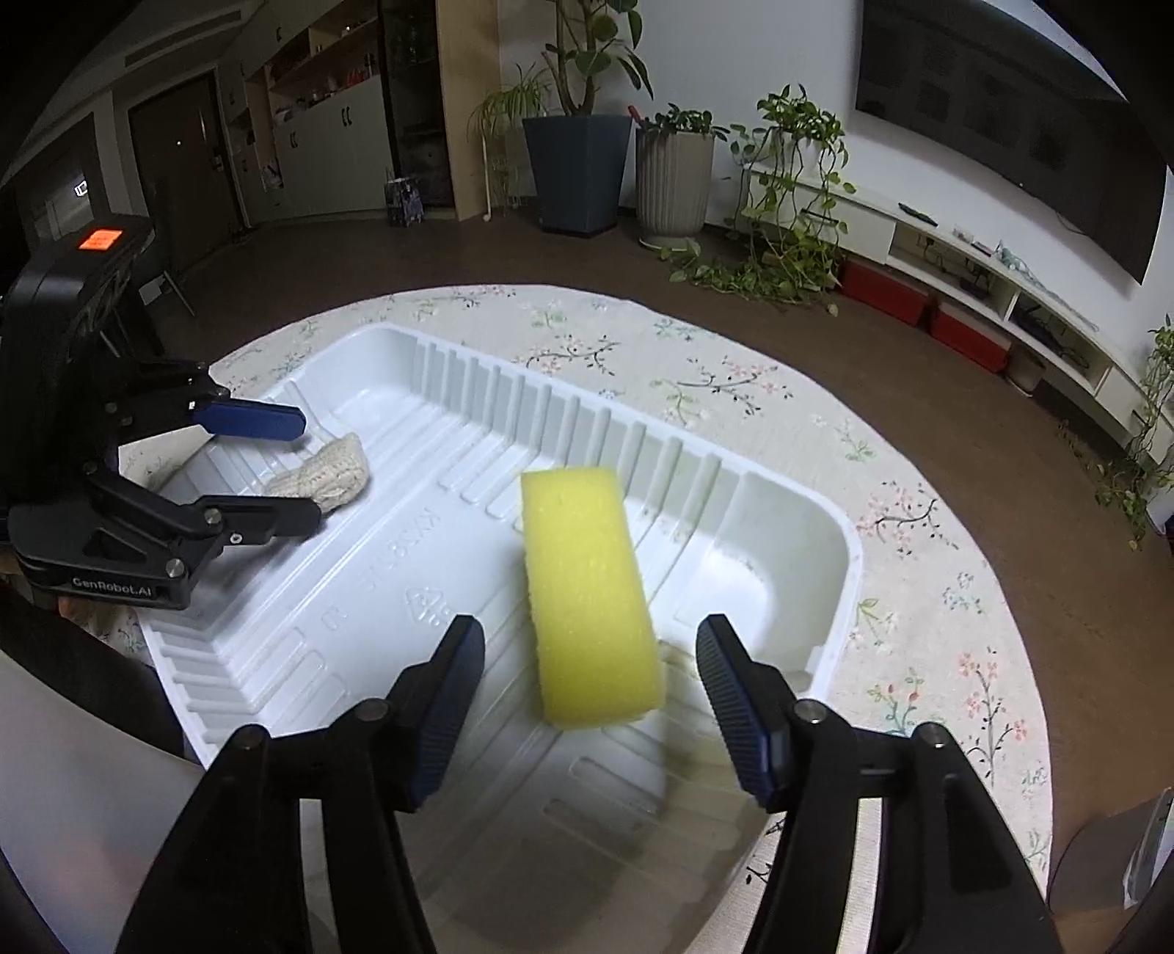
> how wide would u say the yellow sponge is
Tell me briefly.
About 2.3 centimetres across.
